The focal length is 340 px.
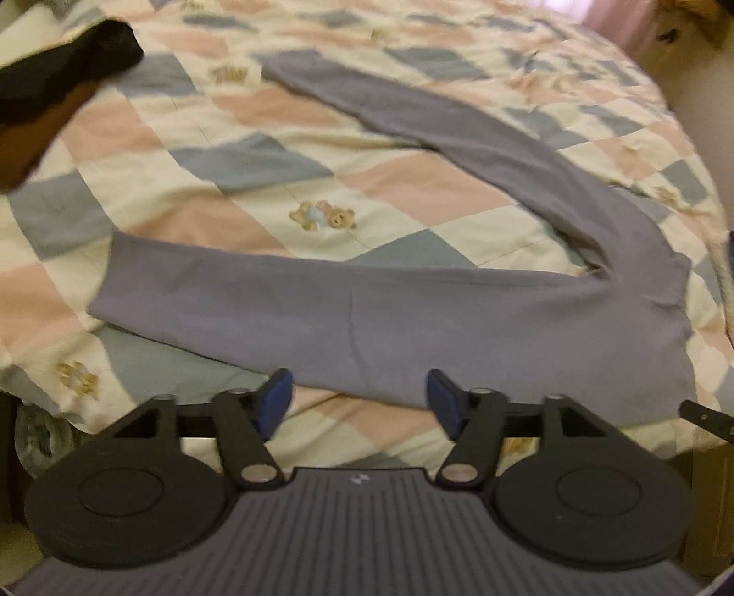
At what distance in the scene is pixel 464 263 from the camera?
0.371 meters

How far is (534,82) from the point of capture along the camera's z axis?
23.21 inches

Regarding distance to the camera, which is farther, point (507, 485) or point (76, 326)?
point (76, 326)

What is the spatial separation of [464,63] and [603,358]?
1.959 feet

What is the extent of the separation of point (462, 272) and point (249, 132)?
33.9 cm

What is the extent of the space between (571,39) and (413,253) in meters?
1.171

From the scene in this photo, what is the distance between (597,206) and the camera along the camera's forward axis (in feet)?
1.435

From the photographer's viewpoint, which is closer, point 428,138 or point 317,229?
point 317,229

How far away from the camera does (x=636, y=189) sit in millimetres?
522

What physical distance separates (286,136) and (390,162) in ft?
0.476

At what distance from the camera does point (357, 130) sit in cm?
45.9

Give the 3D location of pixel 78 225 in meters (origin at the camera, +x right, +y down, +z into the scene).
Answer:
(-0.350, -0.078, 0.312)

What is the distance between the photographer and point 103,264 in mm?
321

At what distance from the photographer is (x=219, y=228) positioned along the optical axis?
1.168 ft

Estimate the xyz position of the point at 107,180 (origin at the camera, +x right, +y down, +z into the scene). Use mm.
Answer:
(-325, -139, 334)

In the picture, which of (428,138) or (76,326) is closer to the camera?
(76,326)

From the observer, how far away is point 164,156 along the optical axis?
1.226ft

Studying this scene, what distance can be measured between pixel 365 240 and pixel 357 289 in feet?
0.202

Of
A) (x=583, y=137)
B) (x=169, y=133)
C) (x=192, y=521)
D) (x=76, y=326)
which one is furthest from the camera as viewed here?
(x=583, y=137)

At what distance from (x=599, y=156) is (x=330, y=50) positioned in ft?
1.861

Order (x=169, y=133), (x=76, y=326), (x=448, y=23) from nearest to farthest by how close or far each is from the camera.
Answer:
(x=76, y=326) < (x=169, y=133) < (x=448, y=23)

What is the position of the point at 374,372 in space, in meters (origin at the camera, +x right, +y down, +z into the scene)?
(0.012, 0.076, 0.304)

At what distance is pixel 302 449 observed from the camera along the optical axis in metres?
0.285
